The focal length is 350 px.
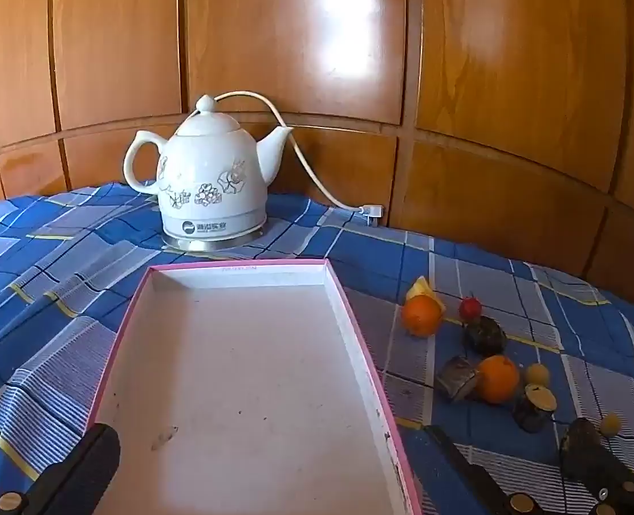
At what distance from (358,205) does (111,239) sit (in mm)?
391

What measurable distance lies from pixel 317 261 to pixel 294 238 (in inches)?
5.01

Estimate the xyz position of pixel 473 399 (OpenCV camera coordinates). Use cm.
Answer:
(13.5, 11.1, 25.6)

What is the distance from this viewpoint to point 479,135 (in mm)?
482

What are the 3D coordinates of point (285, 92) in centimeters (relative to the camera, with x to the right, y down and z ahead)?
(-4.1, -27.3, 52.8)

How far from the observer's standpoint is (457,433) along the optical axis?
22.3 cm

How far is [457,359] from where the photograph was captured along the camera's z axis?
9.96 inches

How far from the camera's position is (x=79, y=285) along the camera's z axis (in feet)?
1.091

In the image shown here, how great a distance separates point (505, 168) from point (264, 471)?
533 millimetres

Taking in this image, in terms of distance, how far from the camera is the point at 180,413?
0.209 metres

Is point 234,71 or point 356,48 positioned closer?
point 356,48

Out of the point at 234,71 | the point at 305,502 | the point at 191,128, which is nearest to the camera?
the point at 305,502

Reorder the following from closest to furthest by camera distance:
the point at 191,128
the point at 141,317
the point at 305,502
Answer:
the point at 305,502, the point at 141,317, the point at 191,128

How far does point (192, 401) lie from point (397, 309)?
0.224m

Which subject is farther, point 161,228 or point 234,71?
point 234,71

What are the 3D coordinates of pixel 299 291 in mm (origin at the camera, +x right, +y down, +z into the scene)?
(-18, 34, 355)

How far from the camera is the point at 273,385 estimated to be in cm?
24.3

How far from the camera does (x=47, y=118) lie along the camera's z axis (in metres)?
0.631

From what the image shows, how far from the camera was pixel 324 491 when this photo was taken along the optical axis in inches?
6.76

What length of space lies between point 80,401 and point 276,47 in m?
0.549

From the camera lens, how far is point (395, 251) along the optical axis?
0.477 m

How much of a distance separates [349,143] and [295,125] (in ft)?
0.305

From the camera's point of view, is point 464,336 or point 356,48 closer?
point 464,336
